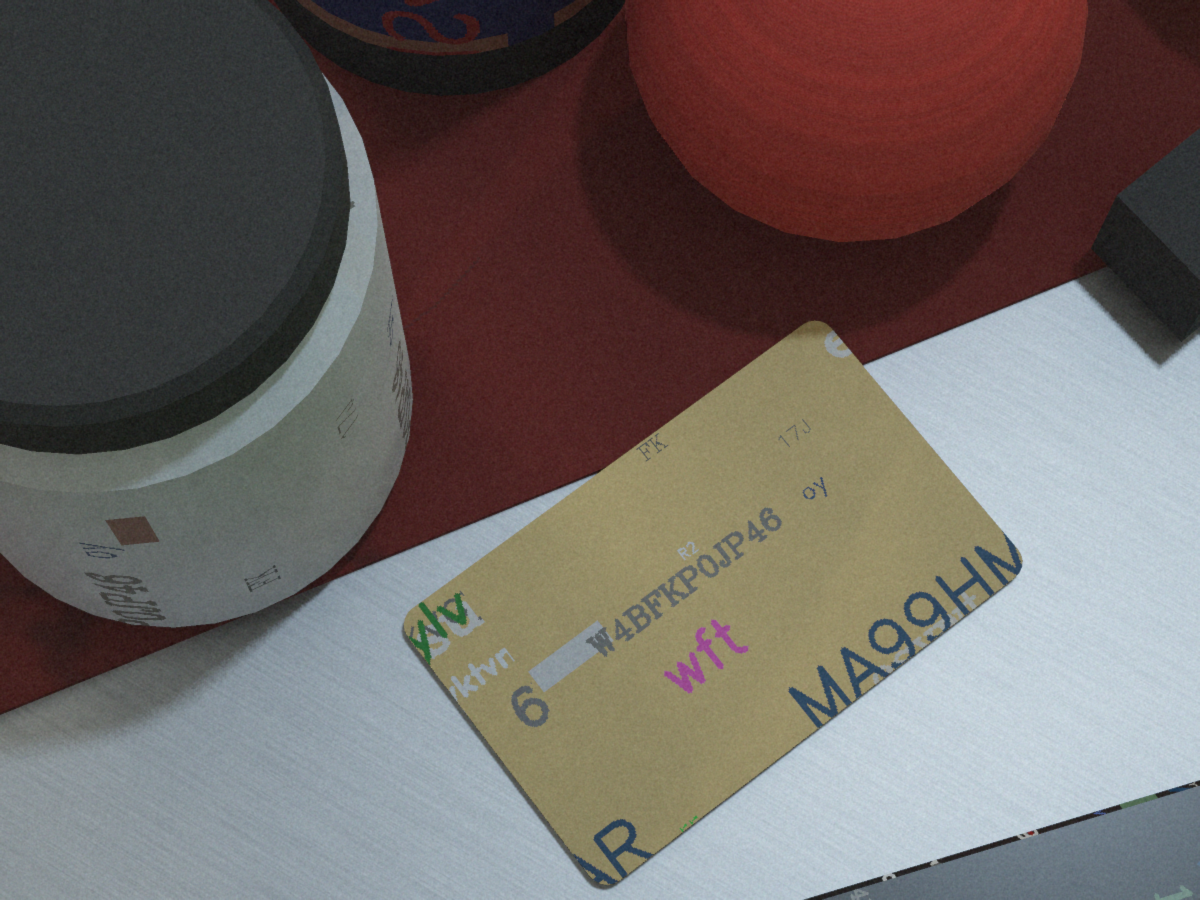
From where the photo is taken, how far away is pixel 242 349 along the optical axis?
310mm

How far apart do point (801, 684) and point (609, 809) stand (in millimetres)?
36

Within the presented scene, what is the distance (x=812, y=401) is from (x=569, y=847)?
83mm

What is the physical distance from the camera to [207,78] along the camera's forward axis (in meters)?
0.320

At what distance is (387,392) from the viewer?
0.369 m

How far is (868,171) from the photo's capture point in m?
0.371

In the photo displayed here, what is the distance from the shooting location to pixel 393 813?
38.9 centimetres

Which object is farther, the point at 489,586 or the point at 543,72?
the point at 543,72

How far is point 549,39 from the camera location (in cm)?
41.7

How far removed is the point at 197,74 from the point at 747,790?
0.144 m

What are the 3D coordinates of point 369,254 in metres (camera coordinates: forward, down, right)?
(0.333, -0.026, -0.031)

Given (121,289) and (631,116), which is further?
(631,116)

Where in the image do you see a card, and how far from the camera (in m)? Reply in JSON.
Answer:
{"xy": [711, 600], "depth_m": 0.398}

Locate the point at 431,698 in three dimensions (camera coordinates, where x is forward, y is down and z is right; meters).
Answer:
(0.395, 0.039, -0.027)

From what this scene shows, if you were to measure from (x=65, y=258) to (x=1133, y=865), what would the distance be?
0.508 feet

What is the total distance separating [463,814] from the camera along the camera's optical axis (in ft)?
1.277

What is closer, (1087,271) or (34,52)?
(34,52)

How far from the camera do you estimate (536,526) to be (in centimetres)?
40.2
